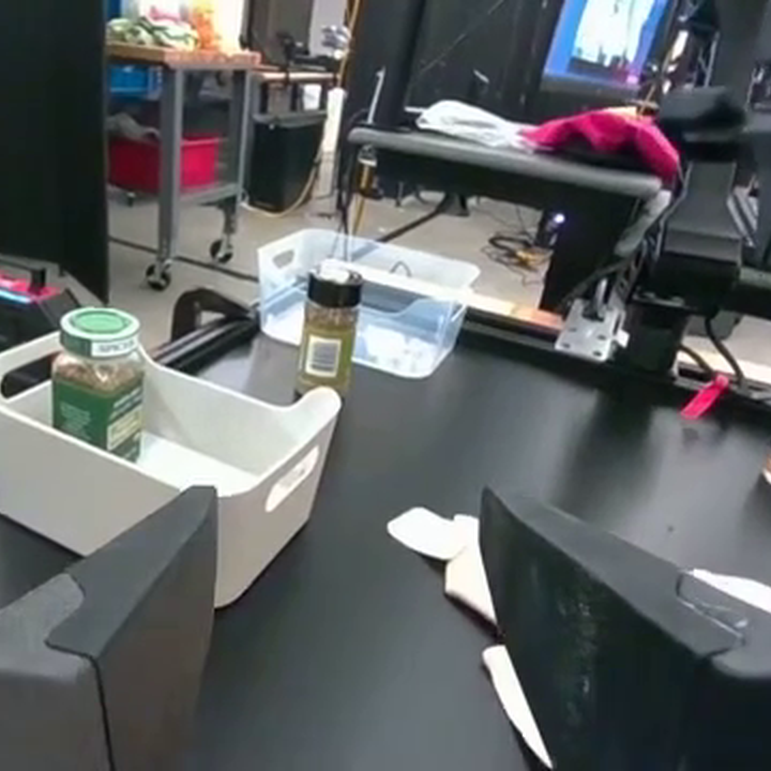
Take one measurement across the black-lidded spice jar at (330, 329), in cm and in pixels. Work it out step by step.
Real span ≈ 4.1 cm
Opposite edges: (304, 326), (355, 333)
Apparent span = √((355 − 304)² + (333 − 326)²) = 51 px
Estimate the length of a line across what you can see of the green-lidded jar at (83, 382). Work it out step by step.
Real span ≈ 5.2 cm
Opposite edges: (52, 381), (141, 385)
Apparent span = √((141 − 52)² + (385 − 381)²) = 89 px
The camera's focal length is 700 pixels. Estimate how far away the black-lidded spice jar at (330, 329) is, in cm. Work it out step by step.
Depth = focal length × real span ÷ apparent span = 700 × 4.1 ÷ 51 = 56.3 cm
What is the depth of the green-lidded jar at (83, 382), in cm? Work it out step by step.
Depth = focal length × real span ÷ apparent span = 700 × 5.2 ÷ 89 = 40.9 cm
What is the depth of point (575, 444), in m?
0.562
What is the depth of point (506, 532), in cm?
9.4
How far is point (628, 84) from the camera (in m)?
1.071
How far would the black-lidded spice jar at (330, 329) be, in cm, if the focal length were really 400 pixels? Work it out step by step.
Depth = focal length × real span ÷ apparent span = 400 × 4.1 ÷ 51 = 32.2 cm
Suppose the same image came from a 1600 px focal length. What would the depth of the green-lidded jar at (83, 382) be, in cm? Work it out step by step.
Depth = focal length × real span ÷ apparent span = 1600 × 5.2 ÷ 89 = 93.5 cm
